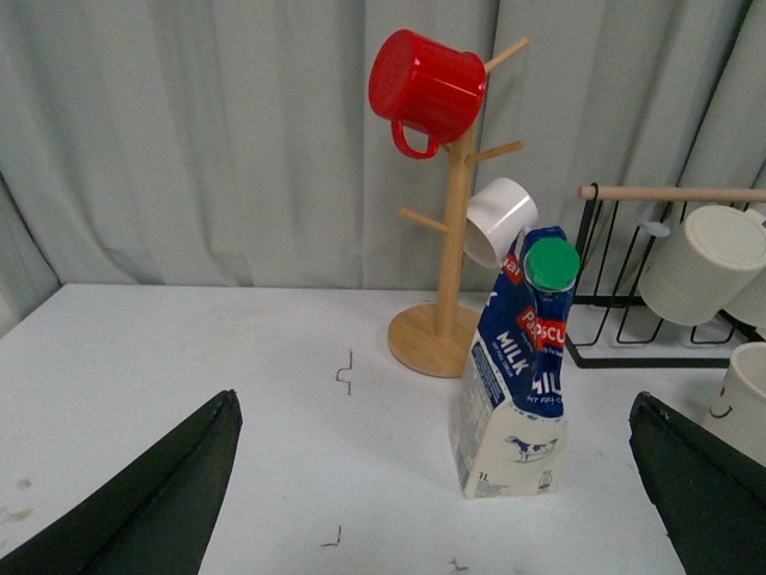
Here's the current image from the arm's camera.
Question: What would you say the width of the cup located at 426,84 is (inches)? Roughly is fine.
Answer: 4in

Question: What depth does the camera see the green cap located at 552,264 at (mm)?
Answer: 281mm

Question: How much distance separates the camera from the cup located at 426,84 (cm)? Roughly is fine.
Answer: 36cm

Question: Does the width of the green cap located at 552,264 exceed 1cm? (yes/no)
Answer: yes

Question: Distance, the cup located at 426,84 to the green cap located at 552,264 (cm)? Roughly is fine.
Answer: 17cm

